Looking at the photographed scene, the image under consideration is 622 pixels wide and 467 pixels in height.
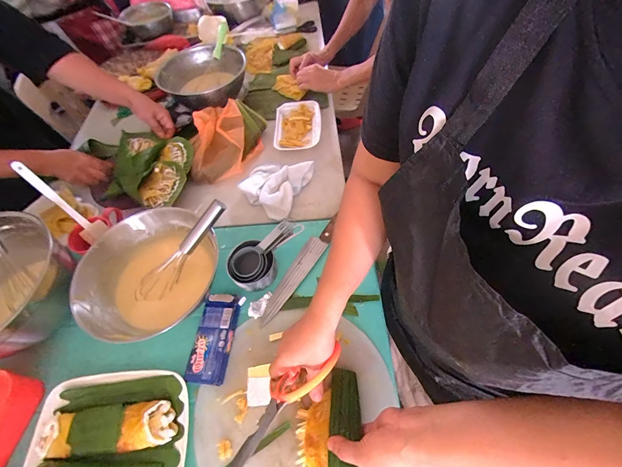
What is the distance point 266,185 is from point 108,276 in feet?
1.129

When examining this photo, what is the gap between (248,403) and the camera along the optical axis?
428mm

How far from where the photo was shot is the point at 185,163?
26.78 inches

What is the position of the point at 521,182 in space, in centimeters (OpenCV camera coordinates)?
(13.1, -3.1, 17.8)

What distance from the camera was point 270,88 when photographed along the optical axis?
87.5cm

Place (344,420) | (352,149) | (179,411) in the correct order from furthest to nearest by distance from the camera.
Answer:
(352,149) → (179,411) → (344,420)

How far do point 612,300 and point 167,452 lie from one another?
1.776 ft

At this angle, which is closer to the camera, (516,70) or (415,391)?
(516,70)

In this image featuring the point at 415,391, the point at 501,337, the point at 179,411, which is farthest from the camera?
the point at 415,391

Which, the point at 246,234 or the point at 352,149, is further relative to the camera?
the point at 352,149

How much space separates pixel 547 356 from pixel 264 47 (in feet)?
3.772

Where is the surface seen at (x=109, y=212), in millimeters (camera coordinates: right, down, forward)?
(-409, -43, 582)

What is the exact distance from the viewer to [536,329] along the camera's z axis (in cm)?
14.9

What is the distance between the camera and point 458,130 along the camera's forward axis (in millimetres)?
201

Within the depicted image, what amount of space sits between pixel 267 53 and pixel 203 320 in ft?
3.035

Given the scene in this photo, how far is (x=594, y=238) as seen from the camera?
16.0 cm

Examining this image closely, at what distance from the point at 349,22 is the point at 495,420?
1018 millimetres

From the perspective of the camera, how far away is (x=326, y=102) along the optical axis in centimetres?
82.3

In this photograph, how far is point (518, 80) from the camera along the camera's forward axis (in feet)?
0.539

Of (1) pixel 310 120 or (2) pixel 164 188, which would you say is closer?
(2) pixel 164 188

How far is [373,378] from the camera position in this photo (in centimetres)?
44.3

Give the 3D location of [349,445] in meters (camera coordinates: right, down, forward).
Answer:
(0.047, 0.260, 0.351)

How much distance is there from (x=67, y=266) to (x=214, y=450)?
1.365 feet
